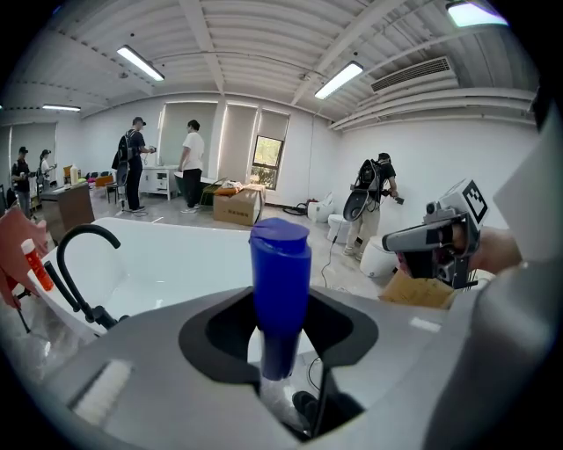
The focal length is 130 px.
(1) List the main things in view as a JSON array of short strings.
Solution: ["blue bottle", "black gripper fingers", "white bathtub", "black curved faucet", "cardboard box", "people", "ceiling lights", "window", "handheld gripper device"]
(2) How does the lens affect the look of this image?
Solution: It's a wide fisheye view with curved lines and dark, rounded corners.
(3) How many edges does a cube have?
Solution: A cube has 12 edges.
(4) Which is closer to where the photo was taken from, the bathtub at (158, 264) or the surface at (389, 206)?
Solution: the bathtub at (158, 264)
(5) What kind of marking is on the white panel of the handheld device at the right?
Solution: It has a black and white square marker that looks like a fiducial tag.
